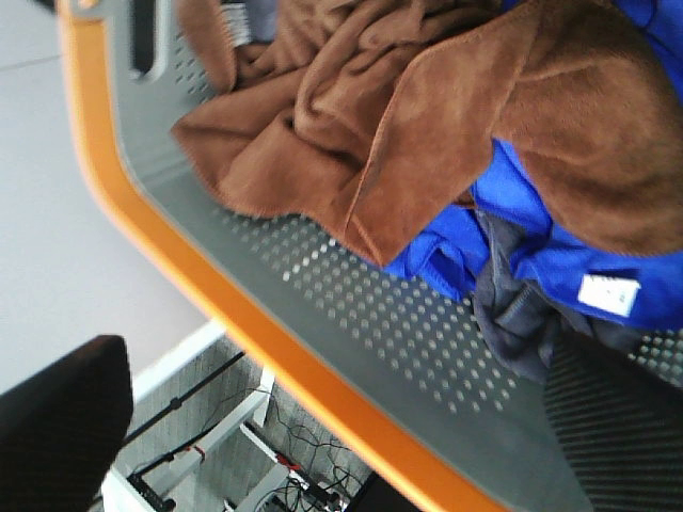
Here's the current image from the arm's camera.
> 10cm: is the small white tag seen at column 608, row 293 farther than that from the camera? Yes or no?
yes
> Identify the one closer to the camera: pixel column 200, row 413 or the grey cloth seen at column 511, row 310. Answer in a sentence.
It looks like the grey cloth seen at column 511, row 310 is nearer.
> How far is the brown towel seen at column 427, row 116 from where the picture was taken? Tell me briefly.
Depth: 29.5cm.
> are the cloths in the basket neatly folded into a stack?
no, they're crumpled in a loose pile
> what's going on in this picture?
a gripper is held over a basket with a perforated bottom that has several crumpled cloths in it, with some cables and a metal frame on the floor nearby.
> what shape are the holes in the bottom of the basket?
small and round
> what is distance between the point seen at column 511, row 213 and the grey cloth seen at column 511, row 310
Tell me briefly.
Roughly 6.8cm in a straight line.
